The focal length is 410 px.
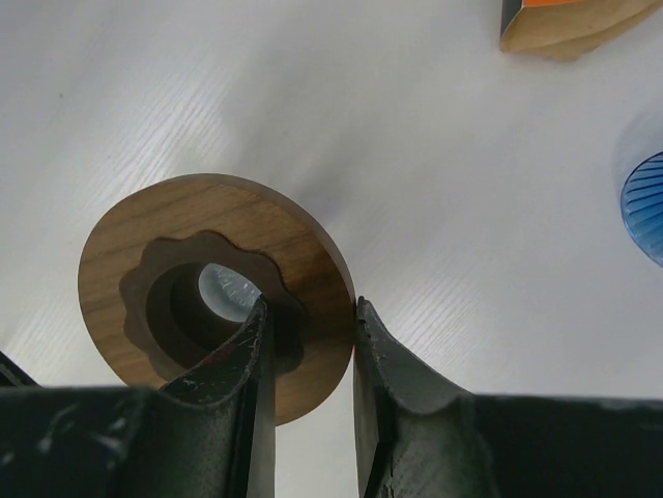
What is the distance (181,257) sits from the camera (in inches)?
5.13

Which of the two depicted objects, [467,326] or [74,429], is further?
[467,326]

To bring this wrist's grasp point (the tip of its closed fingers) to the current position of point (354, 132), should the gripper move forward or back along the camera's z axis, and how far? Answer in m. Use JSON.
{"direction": "forward", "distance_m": 0.152}

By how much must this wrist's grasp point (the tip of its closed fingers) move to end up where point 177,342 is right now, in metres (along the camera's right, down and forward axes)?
(-0.054, 0.013, 0.002)

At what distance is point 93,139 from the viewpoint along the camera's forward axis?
32.5 centimetres

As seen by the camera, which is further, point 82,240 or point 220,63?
point 82,240

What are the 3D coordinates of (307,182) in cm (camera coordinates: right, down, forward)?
(-1.8, -5.4, 31.0)

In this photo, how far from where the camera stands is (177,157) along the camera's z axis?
319 mm

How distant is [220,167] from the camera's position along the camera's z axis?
316 millimetres

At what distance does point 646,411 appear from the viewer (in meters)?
0.03

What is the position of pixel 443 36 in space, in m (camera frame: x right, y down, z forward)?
(0.080, -0.152, 0.285)

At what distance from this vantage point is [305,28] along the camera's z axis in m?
0.29

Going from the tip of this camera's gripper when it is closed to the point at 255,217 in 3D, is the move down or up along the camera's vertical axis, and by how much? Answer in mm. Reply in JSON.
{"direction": "up", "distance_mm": 31}

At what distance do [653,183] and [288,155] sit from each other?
0.26 m

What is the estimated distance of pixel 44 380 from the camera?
0.36 metres

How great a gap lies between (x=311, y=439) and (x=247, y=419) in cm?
30.0

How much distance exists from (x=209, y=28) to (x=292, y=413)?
0.28 m

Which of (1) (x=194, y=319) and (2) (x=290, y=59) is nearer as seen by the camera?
(1) (x=194, y=319)

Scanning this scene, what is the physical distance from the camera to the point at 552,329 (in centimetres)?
30.3

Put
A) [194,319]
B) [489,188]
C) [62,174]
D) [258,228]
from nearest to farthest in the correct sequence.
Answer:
[258,228] < [194,319] < [489,188] < [62,174]

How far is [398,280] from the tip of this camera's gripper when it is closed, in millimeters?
172

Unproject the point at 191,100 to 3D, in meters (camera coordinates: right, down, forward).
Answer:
(-0.108, -0.117, 0.312)

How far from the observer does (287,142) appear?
1.009 ft

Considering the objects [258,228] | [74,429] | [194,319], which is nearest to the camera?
[74,429]

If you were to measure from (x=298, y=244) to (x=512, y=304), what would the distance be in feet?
0.77

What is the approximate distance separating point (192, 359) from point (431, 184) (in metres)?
0.21

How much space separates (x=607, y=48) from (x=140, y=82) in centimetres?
34.0
